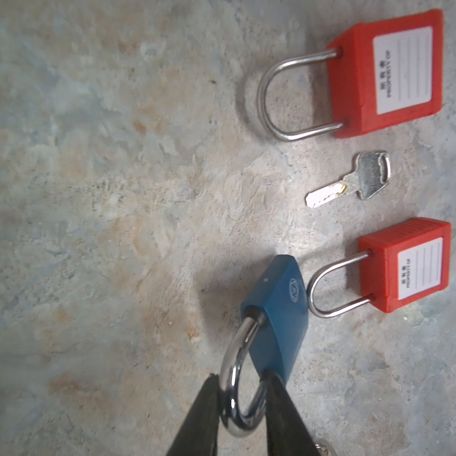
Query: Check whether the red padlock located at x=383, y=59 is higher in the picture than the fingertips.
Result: Yes.
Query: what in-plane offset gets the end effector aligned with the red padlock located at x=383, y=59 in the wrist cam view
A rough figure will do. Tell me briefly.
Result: Move 6 cm right and 10 cm up.
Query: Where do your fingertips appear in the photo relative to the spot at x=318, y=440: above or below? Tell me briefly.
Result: The fingertips appear above the spot at x=318, y=440 in the photo.
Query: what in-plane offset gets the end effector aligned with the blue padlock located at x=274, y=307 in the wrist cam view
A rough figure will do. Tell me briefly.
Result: Move 1 cm right and 2 cm up.
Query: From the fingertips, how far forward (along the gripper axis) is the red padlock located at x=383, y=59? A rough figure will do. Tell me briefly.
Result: 6 cm from the fingertips.
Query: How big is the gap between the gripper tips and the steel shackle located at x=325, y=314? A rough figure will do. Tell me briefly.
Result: That's about 7 cm.
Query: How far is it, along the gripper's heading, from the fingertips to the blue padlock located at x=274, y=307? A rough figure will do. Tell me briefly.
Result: Something like 2 cm.
